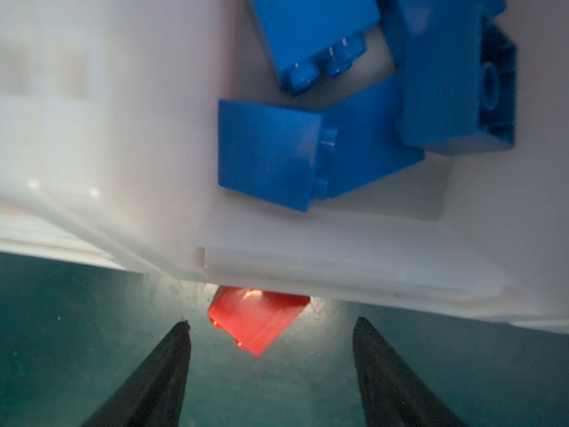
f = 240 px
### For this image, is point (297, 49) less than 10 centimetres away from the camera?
Yes

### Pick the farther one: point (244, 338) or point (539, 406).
Point (539, 406)

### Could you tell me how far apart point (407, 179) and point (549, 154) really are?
4.4 centimetres

